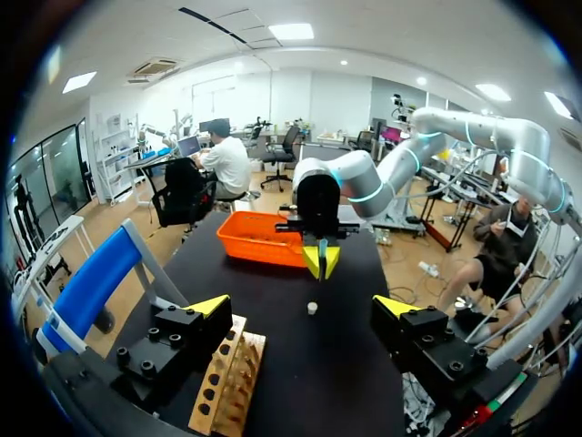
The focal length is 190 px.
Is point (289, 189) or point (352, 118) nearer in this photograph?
point (289, 189)

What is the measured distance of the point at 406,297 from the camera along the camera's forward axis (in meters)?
1.336

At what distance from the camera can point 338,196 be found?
0.305m

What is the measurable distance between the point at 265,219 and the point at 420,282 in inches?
60.72

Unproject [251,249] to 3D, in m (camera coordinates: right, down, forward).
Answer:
(-0.140, 0.063, 0.539)

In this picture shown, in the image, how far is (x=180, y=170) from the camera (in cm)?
114.0

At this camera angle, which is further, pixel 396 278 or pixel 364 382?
pixel 396 278

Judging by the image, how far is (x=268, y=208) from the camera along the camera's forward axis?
244.8cm

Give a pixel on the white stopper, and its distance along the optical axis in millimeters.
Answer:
(311, 309), 417 millimeters

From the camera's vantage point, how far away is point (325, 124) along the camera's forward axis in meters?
4.469

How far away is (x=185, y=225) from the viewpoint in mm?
2082

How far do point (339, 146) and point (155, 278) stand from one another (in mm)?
2712

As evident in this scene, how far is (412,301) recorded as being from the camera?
1291 mm

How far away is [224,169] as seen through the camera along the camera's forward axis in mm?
1667

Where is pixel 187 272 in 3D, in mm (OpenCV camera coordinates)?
(-340, 135, 502)

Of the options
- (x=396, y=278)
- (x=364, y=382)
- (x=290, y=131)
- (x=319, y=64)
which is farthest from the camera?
(x=319, y=64)

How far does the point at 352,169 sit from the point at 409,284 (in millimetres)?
1476

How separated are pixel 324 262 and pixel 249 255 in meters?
0.371
